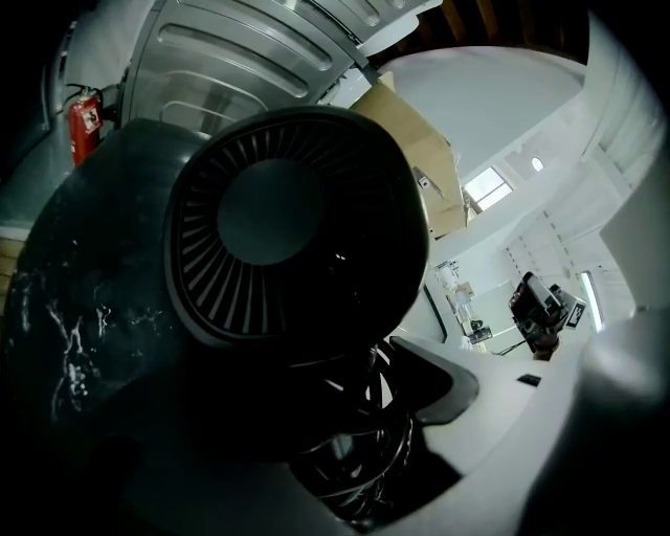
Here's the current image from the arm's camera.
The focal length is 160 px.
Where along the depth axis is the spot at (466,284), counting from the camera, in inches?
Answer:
The camera is 163.3 in from the spot at (466,284).
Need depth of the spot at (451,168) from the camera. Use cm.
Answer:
33.6 cm or so.
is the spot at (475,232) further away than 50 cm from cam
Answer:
yep
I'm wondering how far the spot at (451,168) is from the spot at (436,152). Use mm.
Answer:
~65 mm
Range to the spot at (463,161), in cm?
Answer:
Somewhere near 69.9 cm.
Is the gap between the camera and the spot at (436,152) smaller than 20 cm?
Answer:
nope
